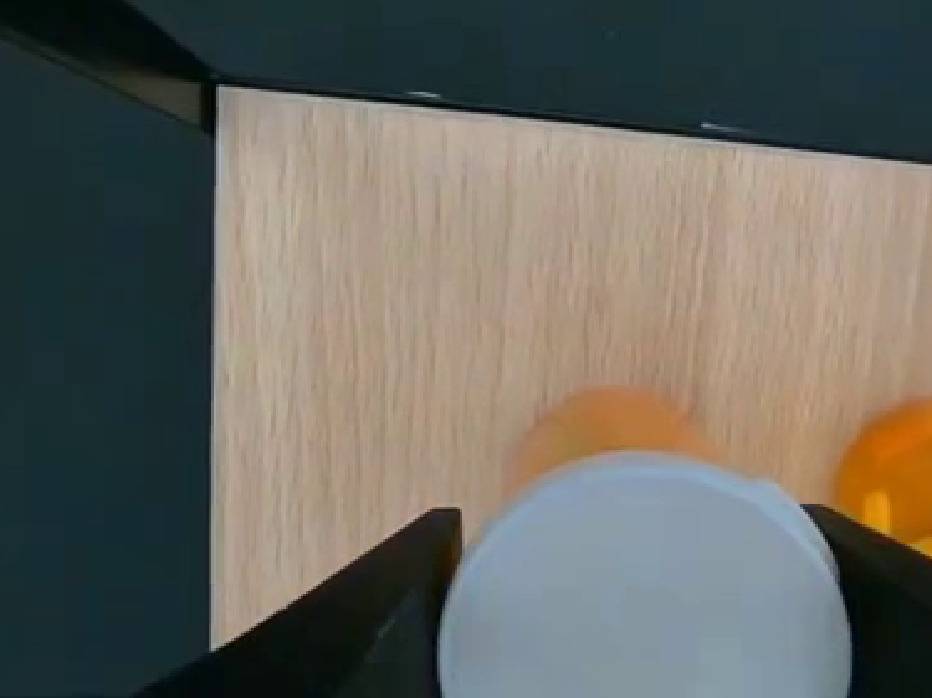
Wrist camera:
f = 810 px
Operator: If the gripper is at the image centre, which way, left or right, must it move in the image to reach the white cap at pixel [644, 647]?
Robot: right
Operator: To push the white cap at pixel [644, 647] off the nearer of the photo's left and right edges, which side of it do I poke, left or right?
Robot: left
